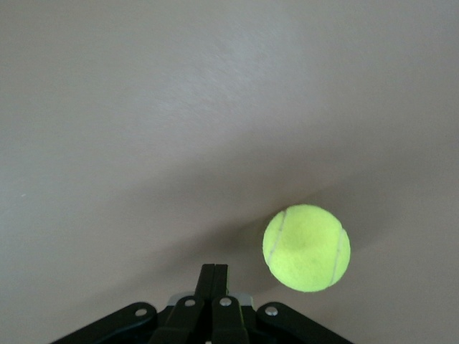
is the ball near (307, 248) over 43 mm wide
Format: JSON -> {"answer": true}
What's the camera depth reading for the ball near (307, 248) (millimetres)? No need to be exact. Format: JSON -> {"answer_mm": 192}
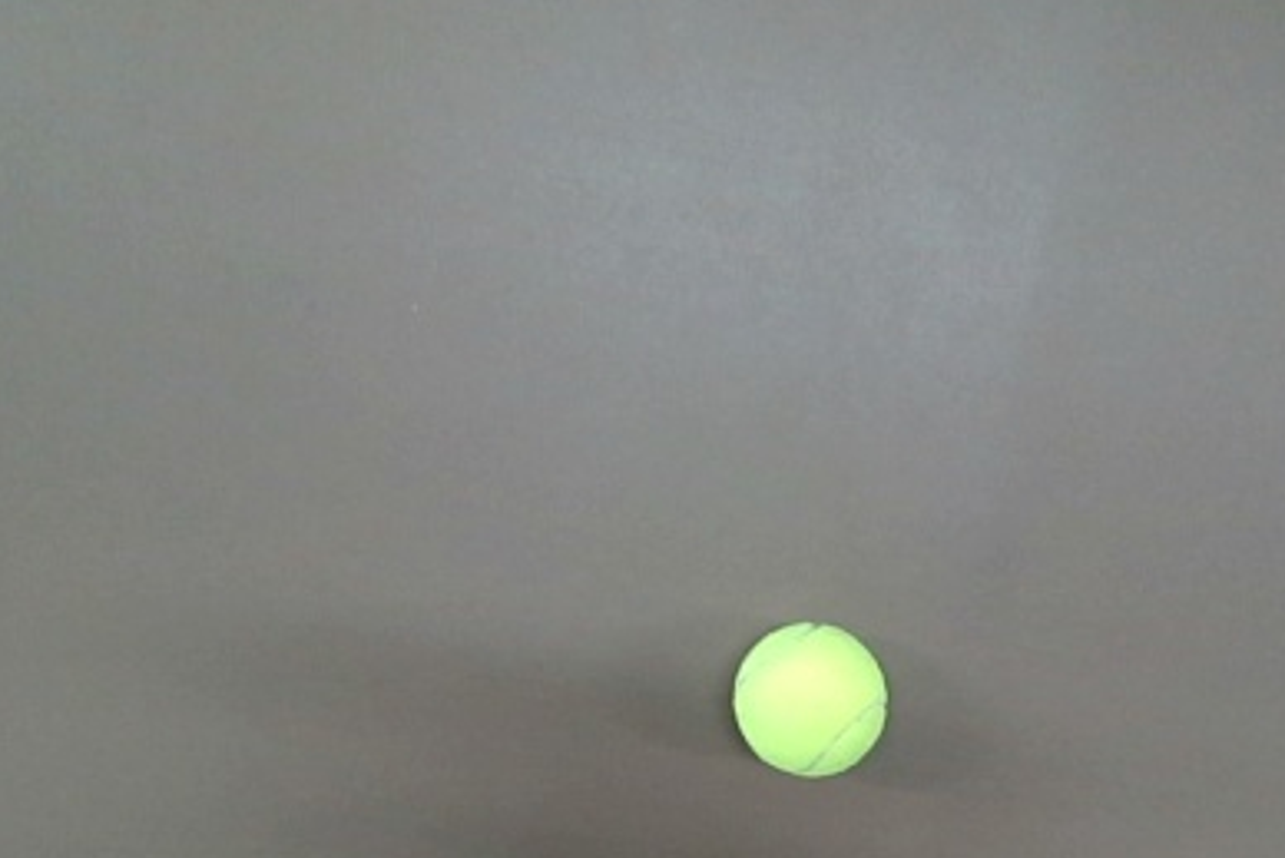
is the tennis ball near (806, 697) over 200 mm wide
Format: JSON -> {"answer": false}
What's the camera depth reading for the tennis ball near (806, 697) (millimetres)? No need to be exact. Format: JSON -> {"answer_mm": 536}
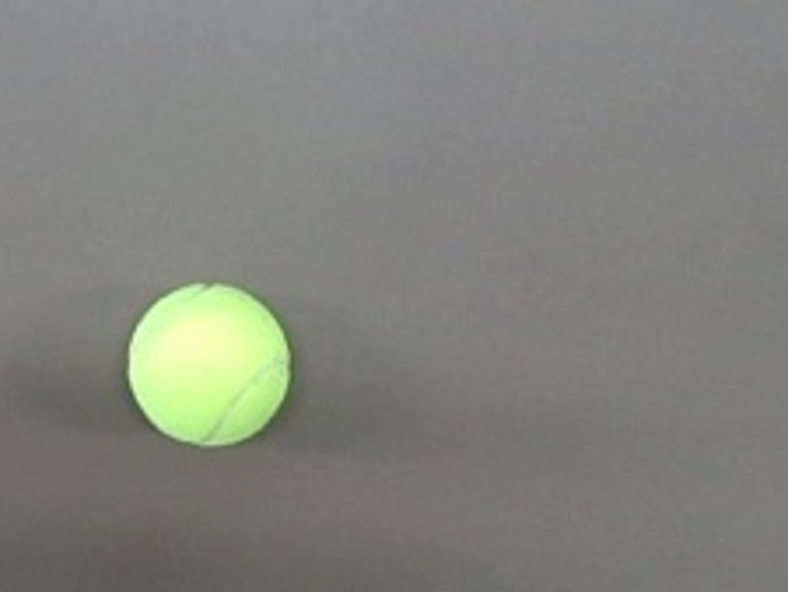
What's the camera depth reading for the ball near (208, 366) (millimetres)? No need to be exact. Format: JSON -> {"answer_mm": 535}
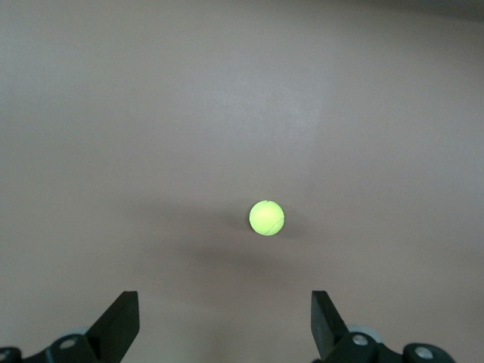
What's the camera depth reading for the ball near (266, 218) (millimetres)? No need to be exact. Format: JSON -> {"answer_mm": 536}
